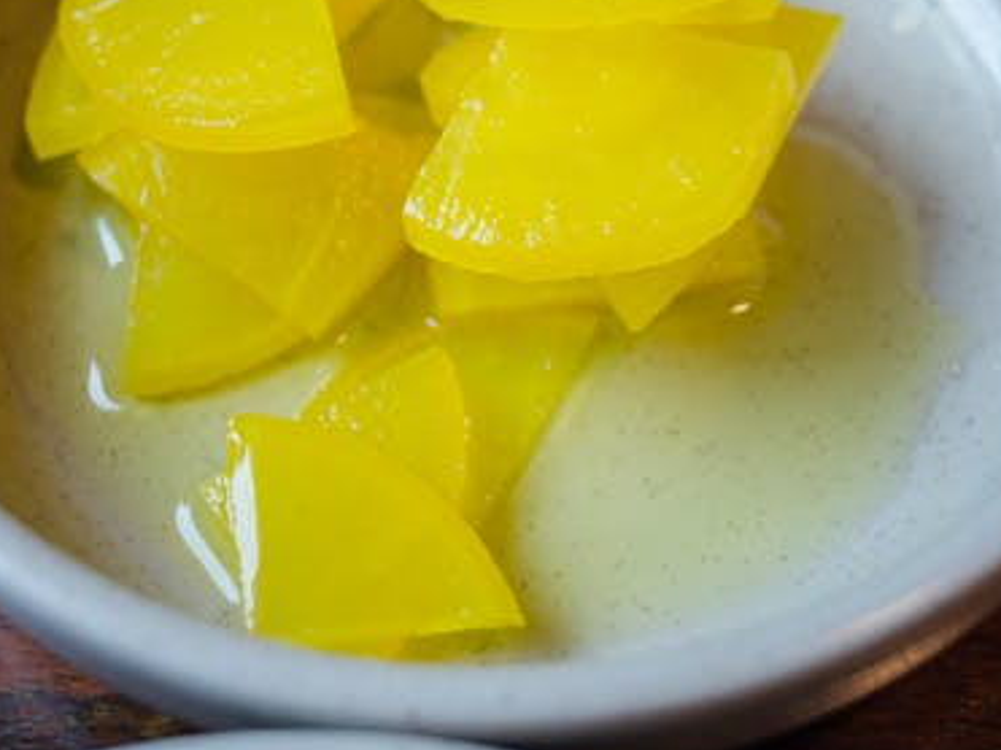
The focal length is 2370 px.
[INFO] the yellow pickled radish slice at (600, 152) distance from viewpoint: 7 inches
